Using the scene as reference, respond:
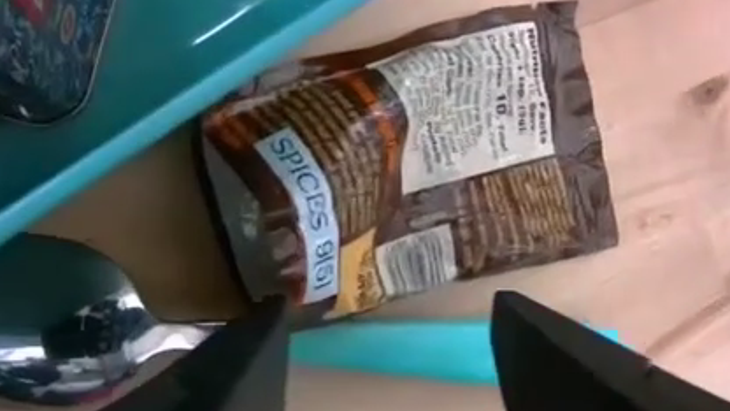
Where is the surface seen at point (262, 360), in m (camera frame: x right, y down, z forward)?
(-0.015, 0.022, 0.081)

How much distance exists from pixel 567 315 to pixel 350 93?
0.331 ft

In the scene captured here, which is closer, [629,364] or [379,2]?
[629,364]

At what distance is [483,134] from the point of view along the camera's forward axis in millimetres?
159

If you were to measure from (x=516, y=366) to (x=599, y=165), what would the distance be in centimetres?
10.8

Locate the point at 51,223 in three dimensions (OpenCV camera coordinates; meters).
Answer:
(-0.072, 0.004, 0.127)

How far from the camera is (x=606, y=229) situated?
0.183 metres

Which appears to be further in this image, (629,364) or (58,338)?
(58,338)

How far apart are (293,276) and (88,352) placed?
0.052 meters

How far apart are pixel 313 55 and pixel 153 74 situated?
0.130 feet

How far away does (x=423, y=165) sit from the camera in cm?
14.4

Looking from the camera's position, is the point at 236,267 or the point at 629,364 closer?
the point at 629,364

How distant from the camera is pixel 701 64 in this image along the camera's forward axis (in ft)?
0.648

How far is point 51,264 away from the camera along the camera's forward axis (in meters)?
0.121

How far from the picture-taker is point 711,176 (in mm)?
199

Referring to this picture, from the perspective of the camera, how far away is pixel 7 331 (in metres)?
0.118

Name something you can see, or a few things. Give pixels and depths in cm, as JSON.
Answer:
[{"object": "brown spice packet", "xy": [409, 158], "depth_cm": 14.1}]

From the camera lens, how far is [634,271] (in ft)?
0.615
